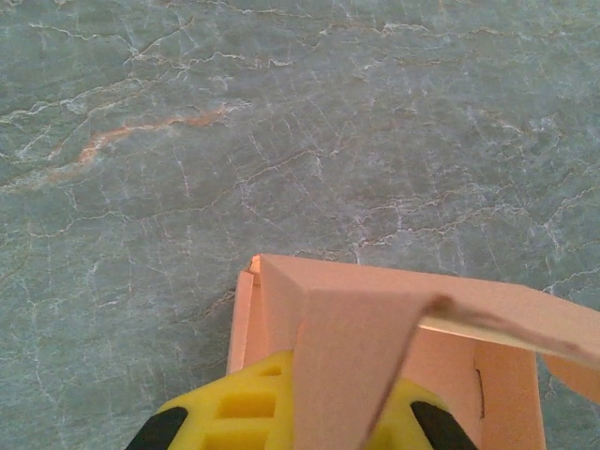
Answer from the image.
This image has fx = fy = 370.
**Question:** Depth order question: does the spot at pixel [67, 180] come after the spot at pixel [196, 31] going away from the camera? Write 1 for yes and 0 for no.
**Answer:** 0

**Question:** Report the depth value at the spot at pixel [143, 368]. Report lengths in millimeters.
**Answer:** 177 mm

**Question:** Give me the range from the camera to the spot at pixel [263, 435]. Report lengths in millimeters.
**Answer:** 64 mm

**Question:** distance camera the spot at pixel [399, 87]
Report lengths in millimeters.
**Answer:** 257 mm

**Question:** i need the depth for the spot at pixel [243, 222]
Report lengths in millimeters.
**Answer:** 206 mm

**Question:** how far is the spot at pixel [263, 435] from the spot at pixel [243, 222] in real life
Report lengths in millimeters.
**Answer:** 150 mm

**Question:** Let me know the depth of the spot at pixel [248, 428]. Report lengths in millimeters.
**Answer:** 64 mm

